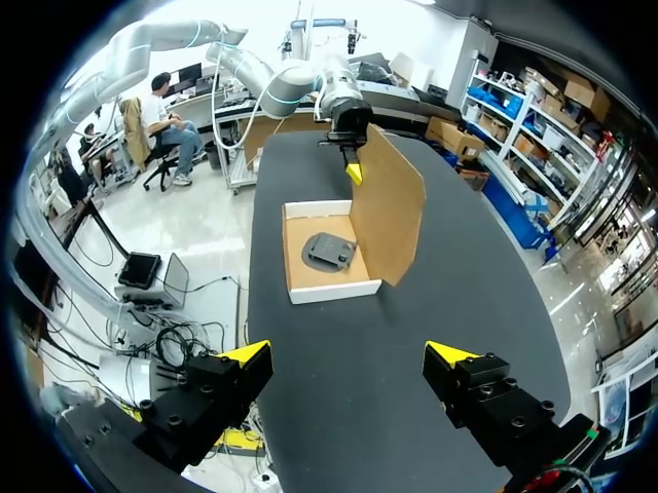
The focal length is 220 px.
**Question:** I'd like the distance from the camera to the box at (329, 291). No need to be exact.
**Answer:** 33 centimeters

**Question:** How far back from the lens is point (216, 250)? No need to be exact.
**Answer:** 124 centimeters

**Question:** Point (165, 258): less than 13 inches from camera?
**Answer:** no

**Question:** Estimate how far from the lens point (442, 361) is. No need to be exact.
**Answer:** 8 centimeters

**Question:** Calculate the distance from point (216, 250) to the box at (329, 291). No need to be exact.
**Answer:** 123 centimeters

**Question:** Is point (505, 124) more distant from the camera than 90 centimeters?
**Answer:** yes

